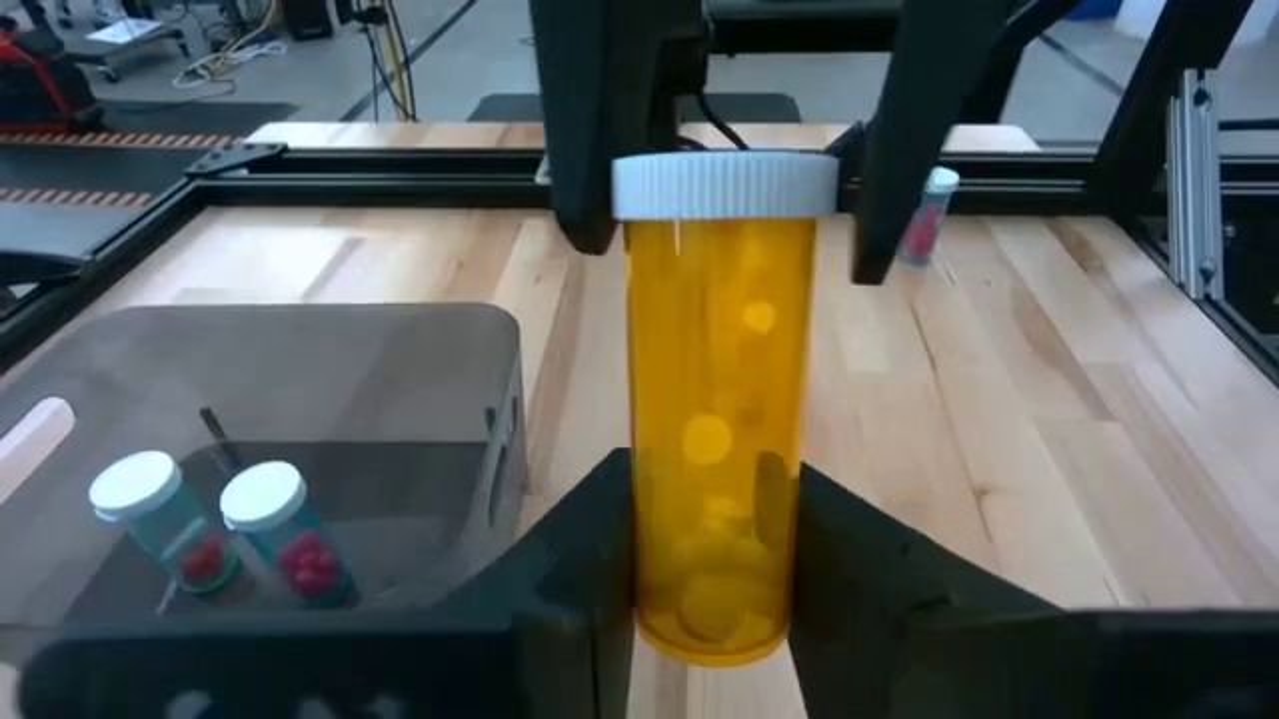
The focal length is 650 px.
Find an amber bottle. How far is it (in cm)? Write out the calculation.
Pixel: (720, 402)
Edge pixels: (724, 152), (724, 666)
Span in the image = 666 - 152 = 514 px
True span ~ 6.5 cm
Distance from the camera = focal length * true span / span in the image = 650 * 6.5 / 514 = 8.2 cm
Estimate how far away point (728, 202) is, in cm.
7.1
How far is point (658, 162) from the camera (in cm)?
7.2
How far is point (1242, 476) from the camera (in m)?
0.304
